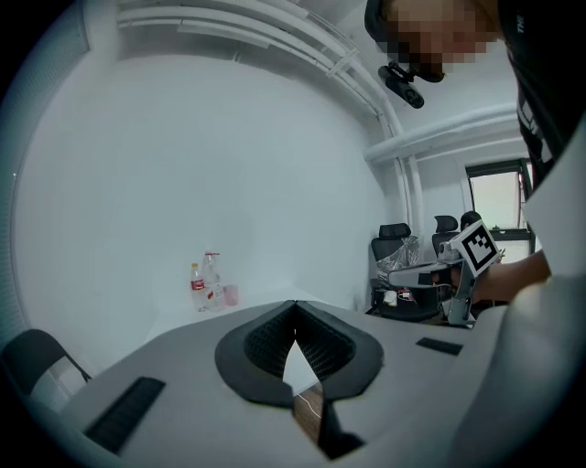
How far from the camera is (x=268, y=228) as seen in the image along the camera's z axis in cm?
84.1

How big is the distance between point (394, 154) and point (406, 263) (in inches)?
51.42

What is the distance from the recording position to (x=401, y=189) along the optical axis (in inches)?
57.10

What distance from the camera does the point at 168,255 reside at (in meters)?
0.536

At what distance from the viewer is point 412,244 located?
1188 millimetres

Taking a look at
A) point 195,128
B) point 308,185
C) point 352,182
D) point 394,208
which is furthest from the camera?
point 394,208

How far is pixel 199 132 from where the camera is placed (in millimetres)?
609

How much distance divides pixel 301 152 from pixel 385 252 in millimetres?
1295

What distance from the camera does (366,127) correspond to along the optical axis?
67.69 inches

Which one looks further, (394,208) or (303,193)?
(394,208)

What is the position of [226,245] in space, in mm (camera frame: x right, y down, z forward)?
(-362, 64, 703)

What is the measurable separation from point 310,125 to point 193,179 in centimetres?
109.2

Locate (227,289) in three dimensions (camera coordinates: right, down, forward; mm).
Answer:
(-351, 297, 665)

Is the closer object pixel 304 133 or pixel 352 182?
pixel 304 133

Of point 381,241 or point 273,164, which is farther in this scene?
point 381,241

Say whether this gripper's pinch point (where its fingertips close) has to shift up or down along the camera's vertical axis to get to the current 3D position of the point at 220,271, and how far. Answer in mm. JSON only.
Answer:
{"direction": "down", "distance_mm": 154}

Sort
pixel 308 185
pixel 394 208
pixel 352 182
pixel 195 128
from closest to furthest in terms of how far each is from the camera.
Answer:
pixel 195 128 → pixel 308 185 → pixel 352 182 → pixel 394 208

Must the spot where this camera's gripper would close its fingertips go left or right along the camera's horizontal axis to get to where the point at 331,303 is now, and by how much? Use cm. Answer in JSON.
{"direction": "right", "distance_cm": 33.4}

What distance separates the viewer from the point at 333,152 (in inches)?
47.93

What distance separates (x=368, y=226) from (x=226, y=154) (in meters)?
1.538

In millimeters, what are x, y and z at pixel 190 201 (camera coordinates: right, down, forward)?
(-528, -166, 606)

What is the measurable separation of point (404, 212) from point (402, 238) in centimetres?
39.5

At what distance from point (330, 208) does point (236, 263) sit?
852 millimetres

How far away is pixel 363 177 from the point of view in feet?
4.884

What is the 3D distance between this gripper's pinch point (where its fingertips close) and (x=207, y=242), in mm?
705

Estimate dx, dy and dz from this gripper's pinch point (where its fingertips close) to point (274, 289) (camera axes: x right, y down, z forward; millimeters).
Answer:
(-132, 306, 738)

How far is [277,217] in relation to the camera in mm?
877
